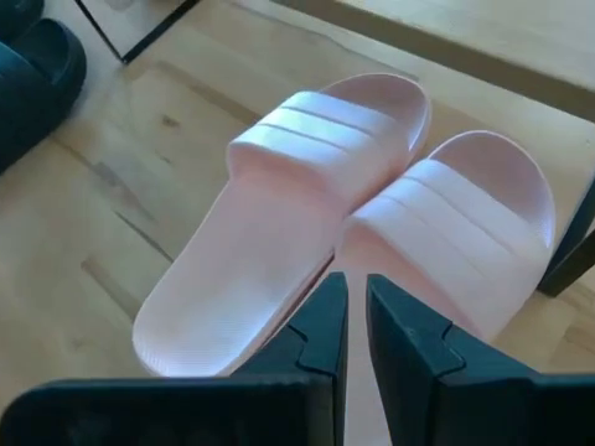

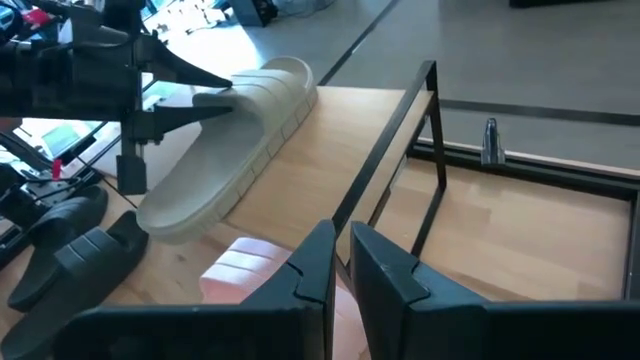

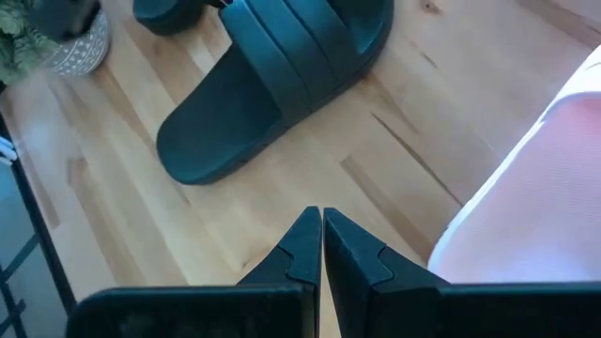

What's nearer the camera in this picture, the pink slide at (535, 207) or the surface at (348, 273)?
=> the surface at (348, 273)
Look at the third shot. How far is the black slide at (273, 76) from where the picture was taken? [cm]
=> 20.1 centimetres
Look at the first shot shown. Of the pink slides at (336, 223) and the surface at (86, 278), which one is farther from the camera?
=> the surface at (86, 278)
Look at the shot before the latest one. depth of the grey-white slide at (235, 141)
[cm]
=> 31.5 centimetres
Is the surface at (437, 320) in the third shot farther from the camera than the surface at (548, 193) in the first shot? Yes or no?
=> no
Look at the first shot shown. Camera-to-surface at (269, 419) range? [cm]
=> 3.5 centimetres
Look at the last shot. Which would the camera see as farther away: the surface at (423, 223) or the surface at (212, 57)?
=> the surface at (212, 57)
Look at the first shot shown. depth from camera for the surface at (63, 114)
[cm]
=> 36.8 centimetres
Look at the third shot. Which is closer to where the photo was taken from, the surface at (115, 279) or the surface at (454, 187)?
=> the surface at (454, 187)
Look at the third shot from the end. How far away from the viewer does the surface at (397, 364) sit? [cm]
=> 7.5 centimetres
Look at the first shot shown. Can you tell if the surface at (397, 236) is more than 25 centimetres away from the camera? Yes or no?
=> no
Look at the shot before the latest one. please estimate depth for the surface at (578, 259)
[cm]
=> 31.3 centimetres
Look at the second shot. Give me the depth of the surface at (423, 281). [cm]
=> 6.5 centimetres
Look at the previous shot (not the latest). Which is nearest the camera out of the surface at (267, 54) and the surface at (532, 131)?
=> the surface at (532, 131)
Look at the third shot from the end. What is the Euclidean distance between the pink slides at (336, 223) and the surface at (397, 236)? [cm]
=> 4.0 centimetres
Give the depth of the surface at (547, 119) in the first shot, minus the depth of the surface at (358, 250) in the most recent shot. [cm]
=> 20.4 centimetres
